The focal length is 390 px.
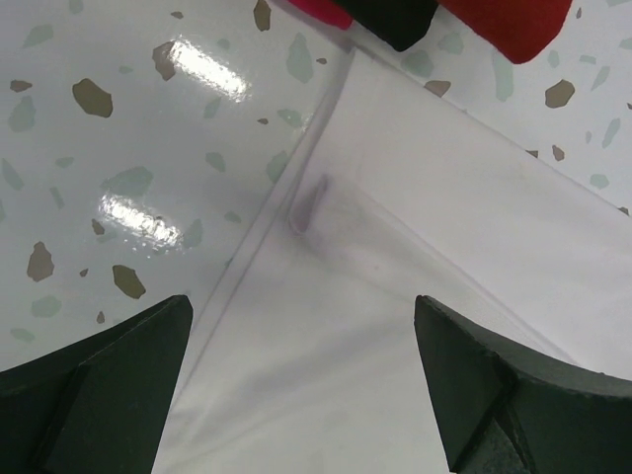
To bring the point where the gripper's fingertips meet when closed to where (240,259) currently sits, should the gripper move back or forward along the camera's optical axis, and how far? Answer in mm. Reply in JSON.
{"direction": "forward", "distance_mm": 62}

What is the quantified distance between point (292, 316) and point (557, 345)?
18.5 centimetres

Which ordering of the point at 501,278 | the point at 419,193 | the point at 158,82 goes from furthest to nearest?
the point at 501,278 > the point at 419,193 > the point at 158,82

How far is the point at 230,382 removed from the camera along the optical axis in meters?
0.227

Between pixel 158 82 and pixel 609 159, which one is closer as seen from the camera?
pixel 158 82

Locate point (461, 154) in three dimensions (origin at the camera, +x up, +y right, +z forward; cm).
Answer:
(4.8, 7.8, 21.6)

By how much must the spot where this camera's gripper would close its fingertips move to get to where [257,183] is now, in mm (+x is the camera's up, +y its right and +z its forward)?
(54, -26, 53)

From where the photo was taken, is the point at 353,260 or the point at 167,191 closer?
the point at 167,191

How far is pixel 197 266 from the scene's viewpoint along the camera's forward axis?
0.207m

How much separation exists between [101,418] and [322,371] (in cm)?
16.3

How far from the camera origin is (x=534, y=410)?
67 mm

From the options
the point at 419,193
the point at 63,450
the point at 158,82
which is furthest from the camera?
the point at 419,193

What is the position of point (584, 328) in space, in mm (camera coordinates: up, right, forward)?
(-61, 180, 262)

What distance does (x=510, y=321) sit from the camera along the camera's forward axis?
0.250 metres

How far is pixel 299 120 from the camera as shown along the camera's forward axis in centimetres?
19.7

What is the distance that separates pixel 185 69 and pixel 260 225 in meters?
0.084

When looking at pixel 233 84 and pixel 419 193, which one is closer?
pixel 233 84

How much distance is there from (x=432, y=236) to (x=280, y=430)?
153mm

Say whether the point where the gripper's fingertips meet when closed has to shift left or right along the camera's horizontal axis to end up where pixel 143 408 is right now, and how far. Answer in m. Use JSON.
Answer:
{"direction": "left", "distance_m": 0.042}

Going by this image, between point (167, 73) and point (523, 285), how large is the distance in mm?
239

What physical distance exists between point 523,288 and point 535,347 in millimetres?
46

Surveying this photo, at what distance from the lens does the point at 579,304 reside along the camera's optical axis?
0.256 metres

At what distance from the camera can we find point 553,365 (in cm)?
8.1

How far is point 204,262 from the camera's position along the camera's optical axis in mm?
207

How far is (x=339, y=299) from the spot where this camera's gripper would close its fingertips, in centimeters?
8.0

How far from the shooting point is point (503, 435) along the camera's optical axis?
0.079 m

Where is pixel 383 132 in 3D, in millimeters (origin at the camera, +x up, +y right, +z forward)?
(57, 33, 206)
